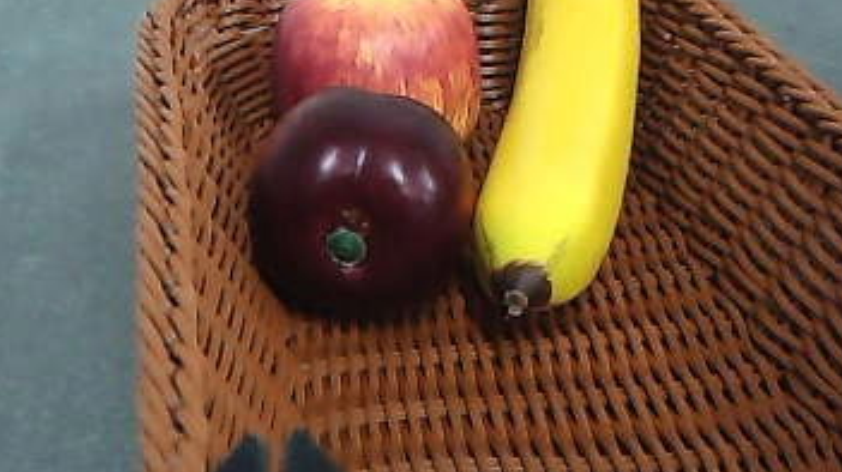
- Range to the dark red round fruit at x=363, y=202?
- 28.9 cm.
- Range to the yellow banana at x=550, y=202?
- 29.6 cm.
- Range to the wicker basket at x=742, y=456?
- 26.8 cm.
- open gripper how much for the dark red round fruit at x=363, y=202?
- 6.1 cm.
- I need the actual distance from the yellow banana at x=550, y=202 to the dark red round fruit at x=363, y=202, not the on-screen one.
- 5.2 cm.
